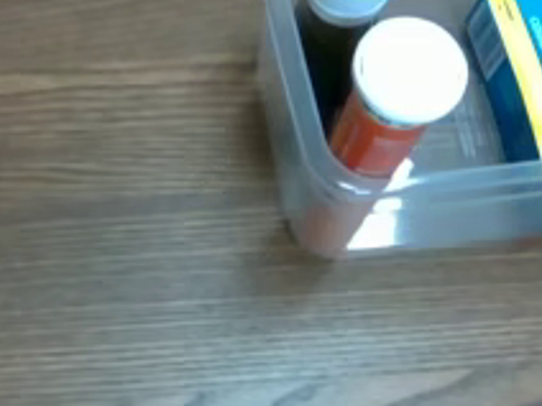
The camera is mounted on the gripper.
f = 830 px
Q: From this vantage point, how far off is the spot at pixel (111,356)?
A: Roughly 13.7 inches.
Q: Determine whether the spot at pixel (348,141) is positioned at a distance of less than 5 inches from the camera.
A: No
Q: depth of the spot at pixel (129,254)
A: Maybe 14.4 inches.
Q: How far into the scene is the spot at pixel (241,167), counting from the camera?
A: It's roughly 15.3 inches from the lens.
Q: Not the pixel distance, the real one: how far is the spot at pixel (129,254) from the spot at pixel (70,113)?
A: Just about 3.0 inches.
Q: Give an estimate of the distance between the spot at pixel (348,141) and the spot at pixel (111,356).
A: I'd say 5.6 inches.
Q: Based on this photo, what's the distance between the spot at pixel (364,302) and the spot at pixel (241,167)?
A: Best guess: 3.3 inches.
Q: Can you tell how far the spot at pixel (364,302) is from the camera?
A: Looks like 14.6 inches.
